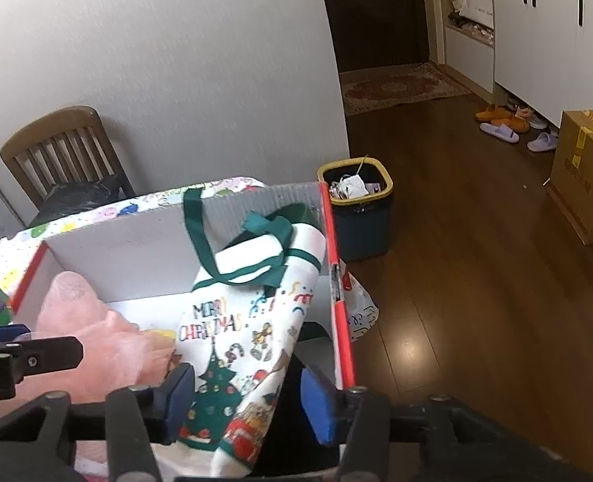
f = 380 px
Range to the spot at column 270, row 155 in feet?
Close to 4.2 ft.
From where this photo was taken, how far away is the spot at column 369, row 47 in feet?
Approximately 8.2 ft.
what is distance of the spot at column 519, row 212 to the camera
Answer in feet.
Approximately 4.6 ft.
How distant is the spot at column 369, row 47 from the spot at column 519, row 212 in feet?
roughly 5.6 ft
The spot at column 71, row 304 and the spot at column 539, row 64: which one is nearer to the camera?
Closer: the spot at column 71, row 304
